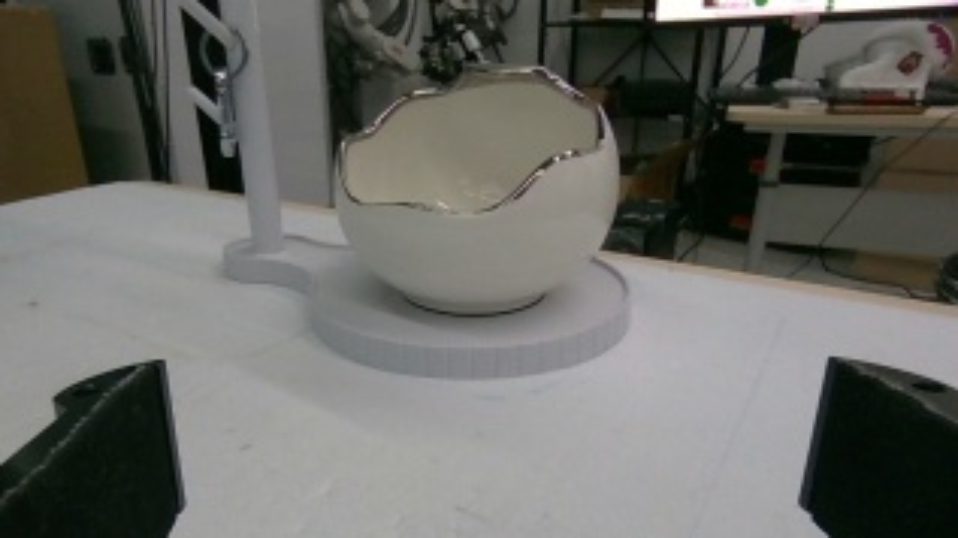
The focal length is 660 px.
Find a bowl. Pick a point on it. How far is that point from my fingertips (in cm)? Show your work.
Where the fingertips would meet: at (470, 409), depth: about 11.2 cm
Bowl: at (479, 170), depth: about 35.7 cm
Ahead = object depth - fingertip depth = 35.7 - 11.2 = 24.5 cm
Right of the fingertips: about 2.4 cm
Down from the fingertips: about -11.2 cm
Total distance = sqrt(ahead^2 + right^2 + down^2) = sqrt(24.5^2 + 2.4^2 + (-11.2)^2) = 27.0 cm
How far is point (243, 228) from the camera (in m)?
0.52
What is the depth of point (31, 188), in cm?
196.1
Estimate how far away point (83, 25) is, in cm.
214.7
